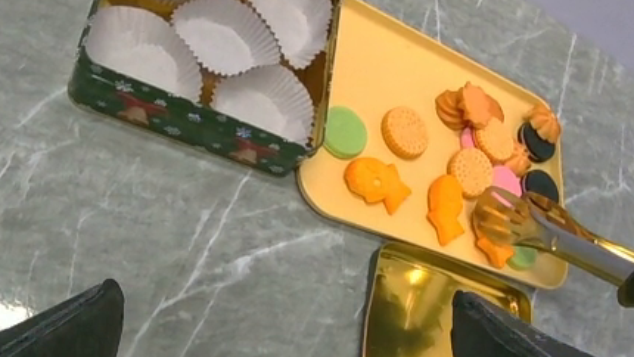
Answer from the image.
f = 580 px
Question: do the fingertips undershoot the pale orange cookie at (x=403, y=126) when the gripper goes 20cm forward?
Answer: yes

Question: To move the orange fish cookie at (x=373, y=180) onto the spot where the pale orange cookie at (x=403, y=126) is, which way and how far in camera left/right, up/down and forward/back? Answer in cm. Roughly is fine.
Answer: 3cm right, 5cm up, 4cm forward

